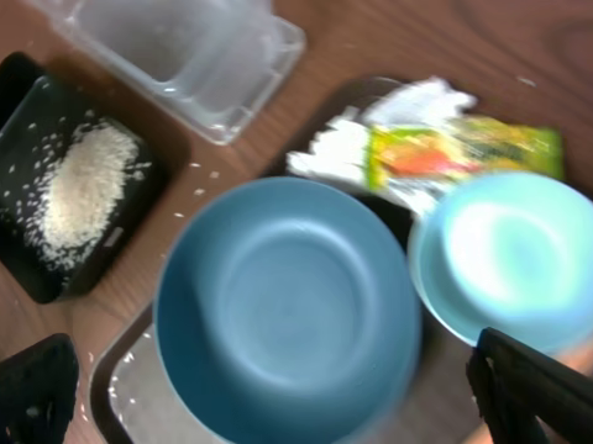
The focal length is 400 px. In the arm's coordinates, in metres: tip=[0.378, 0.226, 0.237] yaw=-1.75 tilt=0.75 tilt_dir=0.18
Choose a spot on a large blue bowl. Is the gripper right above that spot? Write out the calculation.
Large blue bowl: pixel (288, 322)
Going straight down, the gripper lands at: (361, 340)
Offset right in the image: about -0.058 m
Offset up in the image: about 0.014 m
Image right, in the arm's axes = (cos(yaw), sin(yaw)) = (cos(-1.75), sin(-1.75)) = (-0.178, -0.984)
Image up, in the arm's axes = (-sin(yaw), cos(yaw)) = (0.984, -0.178)
Move = offset right * image right + offset up * image up = -0.058 * (-0.178, -0.984) + 0.014 * (0.984, -0.178) = (0.024, 0.055) m
New position = tip + move = (0.378, 0.226) + (0.024, 0.055) = (0.402, 0.281) m
Length of the move = sqrt(0.024^2 + 0.055^2) = 0.060 m
Lined up (within 0.02 m)? 0.060 >= 0.02, so no
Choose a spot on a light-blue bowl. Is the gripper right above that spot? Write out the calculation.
Light-blue bowl: pixel (521, 264)
Going straight down, the gripper lands at: (361, 340)
Offset right in the image: about 0.115 m
Offset up in the image: about 0.053 m
Image right, in the arm's axes = (cos(yaw), sin(yaw)) = (cos(-1.75), sin(-1.75)) = (-0.178, -0.984)
Image up, in the arm's axes = (-sin(yaw), cos(yaw)) = (0.984, -0.178)
Move = offset right * image right + offset up * image up = 0.115 * (-0.178, -0.984) + 0.053 * (0.984, -0.178) = (0.032, -0.123) m
New position = tip + move = (0.378, 0.226) + (0.032, -0.123) = (0.410, 0.103) m
Length of the move = sqrt(0.032^2 + (-0.123)^2) = 0.127 m
Lined up (within 0.02 m)? 0.127 >= 0.02, so no
